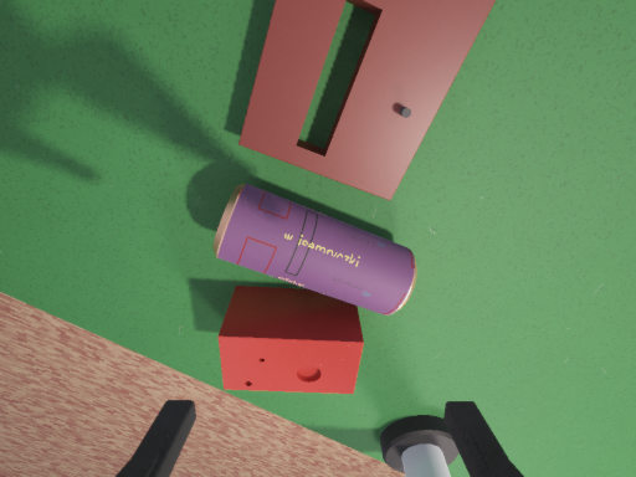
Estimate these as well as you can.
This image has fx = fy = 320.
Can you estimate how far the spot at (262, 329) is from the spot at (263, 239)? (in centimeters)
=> 8 centimeters
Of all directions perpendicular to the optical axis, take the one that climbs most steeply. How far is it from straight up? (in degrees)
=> 61 degrees
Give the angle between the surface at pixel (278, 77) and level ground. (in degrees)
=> 0 degrees
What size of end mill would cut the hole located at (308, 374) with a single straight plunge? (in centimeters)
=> 2 centimeters
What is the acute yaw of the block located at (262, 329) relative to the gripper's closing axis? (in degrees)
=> 4 degrees
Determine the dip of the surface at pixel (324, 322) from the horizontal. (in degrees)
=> 90 degrees
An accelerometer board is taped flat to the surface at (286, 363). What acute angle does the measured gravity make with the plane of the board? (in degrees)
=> 90 degrees
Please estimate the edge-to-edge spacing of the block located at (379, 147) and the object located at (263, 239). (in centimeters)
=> 2 centimeters
